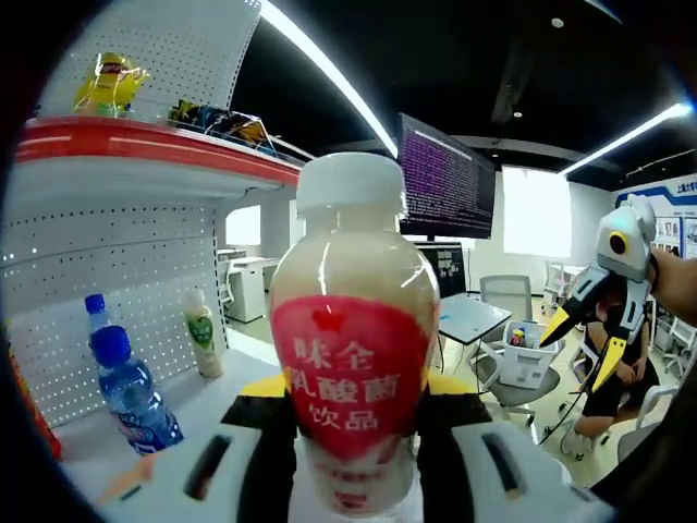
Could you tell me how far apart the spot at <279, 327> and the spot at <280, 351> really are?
10 mm
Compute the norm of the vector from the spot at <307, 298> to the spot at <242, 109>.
3697 mm
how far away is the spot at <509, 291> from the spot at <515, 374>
561 mm
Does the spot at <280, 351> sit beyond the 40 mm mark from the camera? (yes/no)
Yes
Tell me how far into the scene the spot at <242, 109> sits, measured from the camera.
2471 mm
